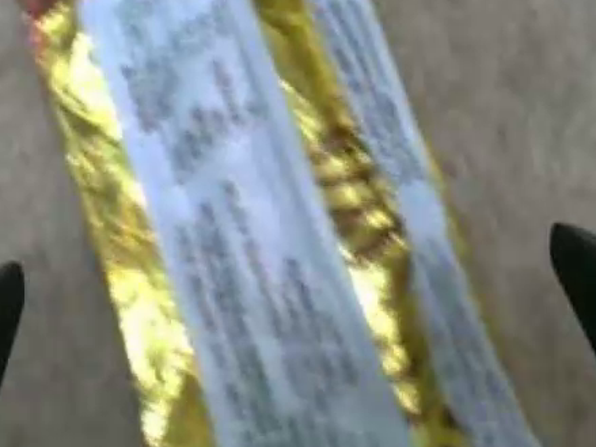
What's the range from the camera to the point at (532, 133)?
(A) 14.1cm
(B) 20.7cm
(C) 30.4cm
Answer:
A
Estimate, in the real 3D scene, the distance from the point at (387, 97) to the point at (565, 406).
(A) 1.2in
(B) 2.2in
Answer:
B
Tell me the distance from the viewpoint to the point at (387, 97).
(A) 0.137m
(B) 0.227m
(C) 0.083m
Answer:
A
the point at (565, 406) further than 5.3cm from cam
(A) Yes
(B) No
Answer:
A
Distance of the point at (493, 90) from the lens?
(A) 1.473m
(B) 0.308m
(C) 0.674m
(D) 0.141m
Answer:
D
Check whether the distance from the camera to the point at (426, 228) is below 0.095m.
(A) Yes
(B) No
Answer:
B
